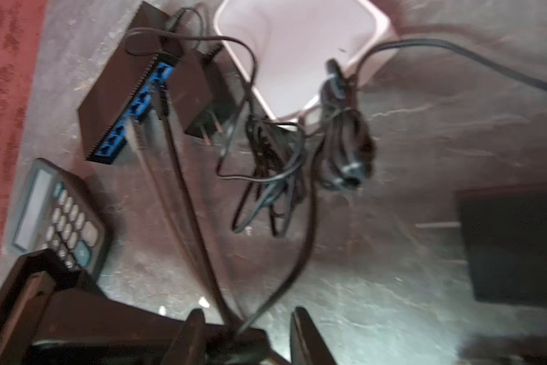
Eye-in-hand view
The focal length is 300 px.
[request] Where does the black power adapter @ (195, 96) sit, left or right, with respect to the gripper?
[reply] Left
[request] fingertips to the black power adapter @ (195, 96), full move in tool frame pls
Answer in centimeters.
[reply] Left 3.1 cm, then up 2.5 cm, then forward 14.2 cm
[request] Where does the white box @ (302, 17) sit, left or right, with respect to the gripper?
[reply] Right
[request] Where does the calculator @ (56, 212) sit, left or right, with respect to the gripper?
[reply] Left
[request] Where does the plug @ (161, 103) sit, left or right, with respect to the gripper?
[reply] Left
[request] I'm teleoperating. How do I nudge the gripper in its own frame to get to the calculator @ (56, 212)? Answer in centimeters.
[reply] Left 20.0 cm, then down 11.5 cm, then forward 20.6 cm
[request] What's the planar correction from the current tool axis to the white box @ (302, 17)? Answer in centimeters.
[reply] Right 3.5 cm, then up 7.5 cm
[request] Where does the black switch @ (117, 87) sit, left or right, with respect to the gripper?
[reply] Left
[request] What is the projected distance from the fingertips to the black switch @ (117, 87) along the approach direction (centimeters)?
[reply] 21.9 cm
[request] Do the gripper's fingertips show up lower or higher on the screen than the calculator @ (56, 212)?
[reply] Lower
